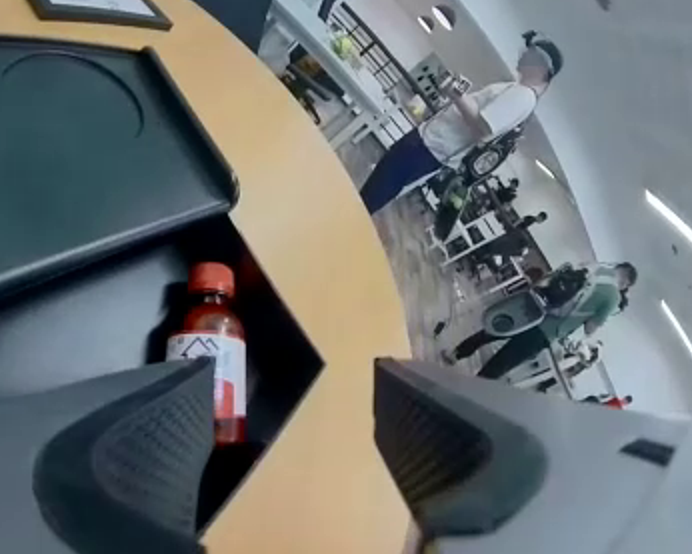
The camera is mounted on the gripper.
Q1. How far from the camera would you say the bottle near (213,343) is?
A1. ~0.15 meters.

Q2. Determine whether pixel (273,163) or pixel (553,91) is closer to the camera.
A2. Pixel (273,163).

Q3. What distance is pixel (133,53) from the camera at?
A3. ~0.14 meters.

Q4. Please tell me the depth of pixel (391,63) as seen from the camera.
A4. ~3.32 meters.

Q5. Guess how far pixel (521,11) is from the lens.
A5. ~2.53 meters.

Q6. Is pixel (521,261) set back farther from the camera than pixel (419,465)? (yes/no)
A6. Yes.

